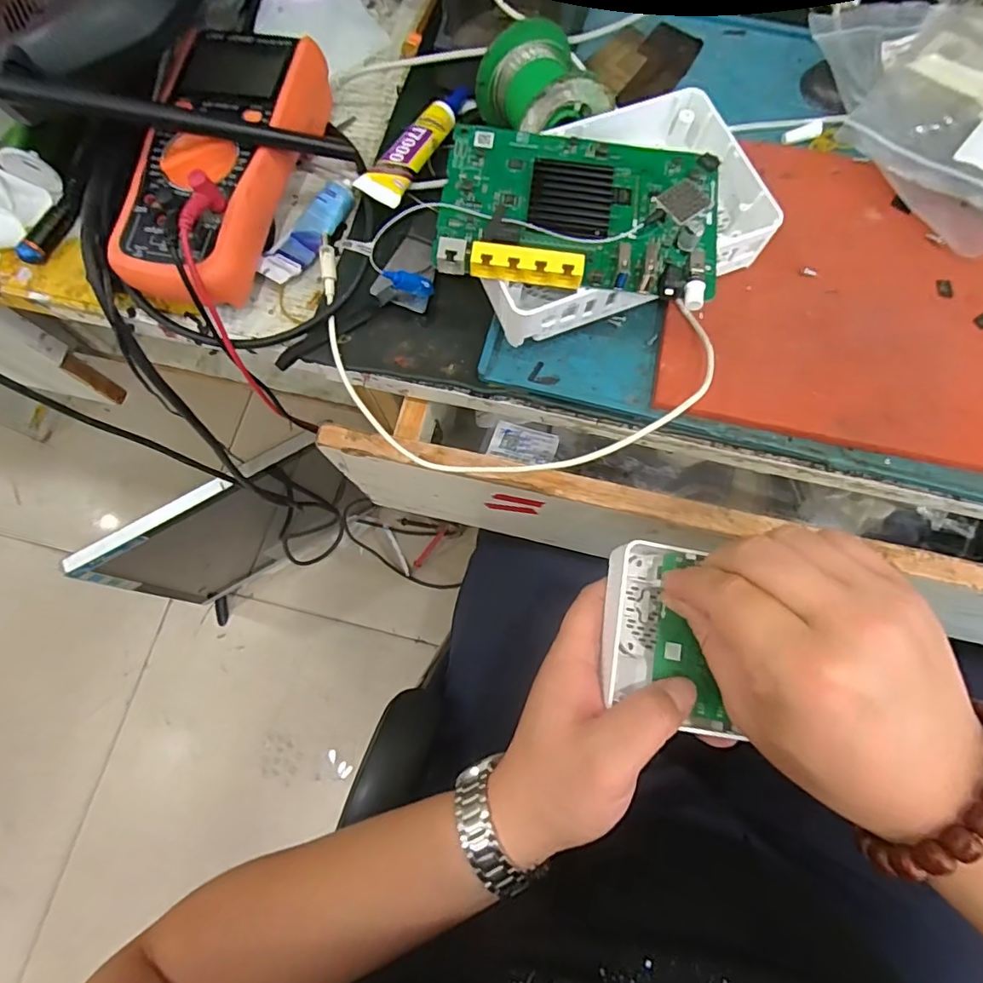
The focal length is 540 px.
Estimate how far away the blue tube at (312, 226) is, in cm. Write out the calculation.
Edges: (351, 184), (269, 280)
True size ≈ 8.1 cm
Apparent size = sqrt((351 - 269)^2 + (280 - 184)^2) = 126 px
Depth = focal length * true size / apparent size = 540 * 8.1 / 126 = 34.7 cm
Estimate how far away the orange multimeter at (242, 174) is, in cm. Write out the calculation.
Edges: (269, 35), (172, 305)
True size ≈ 17.6 cm
Apparent size = sqrt((269 - 172)^2 + (305 - 35)^2) = 287 px
Depth = focal length * true size / apparent size = 540 * 17.6 / 287 = 33.1 cm
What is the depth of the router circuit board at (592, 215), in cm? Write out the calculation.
Edges: (441, 197), (717, 233)
True size ≈ 14.7 cm
Apparent size = sqrt((717 - 441)^2 + (233 - 197)^2) = 278 px
Depth = focal length * true size / apparent size = 540 * 14.7 / 278 = 28.6 cm
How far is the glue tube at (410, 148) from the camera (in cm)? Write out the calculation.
Edges: (468, 90), (364, 195)
True size ≈ 9.4 cm
Apparent size = sqrt((468 - 364)^2 + (195 - 90)^2) = 148 px
Depth = focal length * true size / apparent size = 540 * 9.4 / 148 = 34.3 cm
